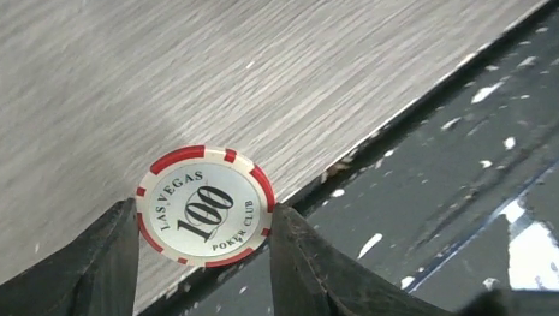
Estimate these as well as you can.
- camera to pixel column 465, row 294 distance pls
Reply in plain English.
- 26.3 centimeters.
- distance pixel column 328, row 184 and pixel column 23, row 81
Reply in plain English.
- About 13.7 centimeters apart.
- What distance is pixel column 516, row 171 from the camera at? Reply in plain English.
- It's 27.4 centimeters away.
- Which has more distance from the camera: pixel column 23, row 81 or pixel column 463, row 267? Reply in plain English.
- It's pixel column 463, row 267.
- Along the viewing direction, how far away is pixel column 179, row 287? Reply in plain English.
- Roughly 21.8 centimeters from the viewpoint.
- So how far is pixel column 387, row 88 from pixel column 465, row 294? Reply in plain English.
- Approximately 10.7 centimeters.
